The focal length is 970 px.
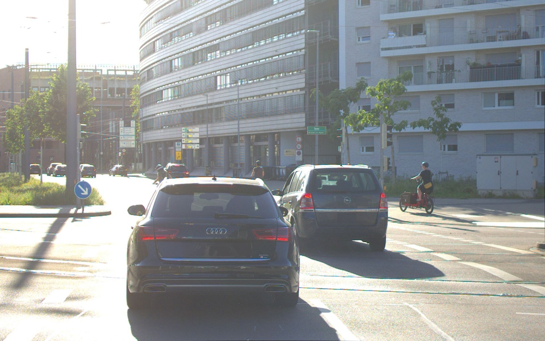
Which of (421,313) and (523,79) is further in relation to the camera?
(523,79)

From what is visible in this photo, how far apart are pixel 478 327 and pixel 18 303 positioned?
552 cm

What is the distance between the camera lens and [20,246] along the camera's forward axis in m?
20.0

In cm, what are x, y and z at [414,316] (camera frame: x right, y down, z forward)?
(153, 159, 1040)

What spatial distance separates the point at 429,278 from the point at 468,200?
28.4 m

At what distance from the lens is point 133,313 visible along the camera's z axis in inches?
392

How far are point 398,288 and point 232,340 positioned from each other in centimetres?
489

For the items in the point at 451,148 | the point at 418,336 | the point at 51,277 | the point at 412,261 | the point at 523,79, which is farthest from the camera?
the point at 451,148

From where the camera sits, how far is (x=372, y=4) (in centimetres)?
7845

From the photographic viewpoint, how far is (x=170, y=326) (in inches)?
380

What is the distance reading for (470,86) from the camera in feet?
230

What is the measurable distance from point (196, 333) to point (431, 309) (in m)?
3.18

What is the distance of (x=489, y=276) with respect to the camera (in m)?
14.5

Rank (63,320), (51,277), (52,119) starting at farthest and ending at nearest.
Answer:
(52,119)
(51,277)
(63,320)

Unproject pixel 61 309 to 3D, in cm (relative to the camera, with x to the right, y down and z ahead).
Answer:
(-237, 161, 1104)

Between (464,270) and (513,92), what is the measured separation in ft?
184

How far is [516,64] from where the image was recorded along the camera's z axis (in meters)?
69.5

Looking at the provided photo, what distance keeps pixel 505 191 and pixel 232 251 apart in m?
34.1

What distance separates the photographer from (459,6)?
2792 inches

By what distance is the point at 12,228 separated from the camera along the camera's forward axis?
25028mm

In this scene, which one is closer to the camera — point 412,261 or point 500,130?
point 412,261

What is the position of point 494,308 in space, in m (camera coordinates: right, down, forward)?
(2.59, 1.63, 11.30)
